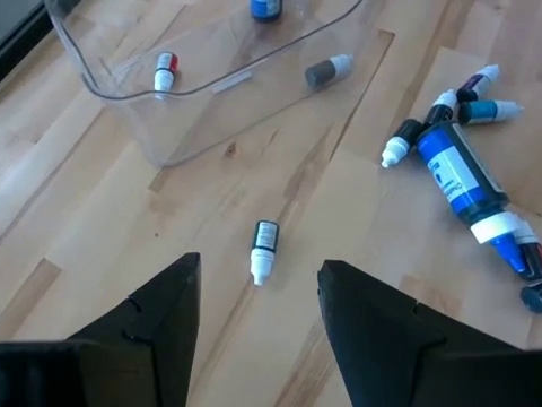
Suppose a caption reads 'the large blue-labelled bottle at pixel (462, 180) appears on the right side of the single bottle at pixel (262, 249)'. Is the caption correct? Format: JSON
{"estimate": "yes"}

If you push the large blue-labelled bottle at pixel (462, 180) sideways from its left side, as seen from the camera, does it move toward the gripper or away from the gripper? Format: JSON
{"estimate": "away from the gripper"}

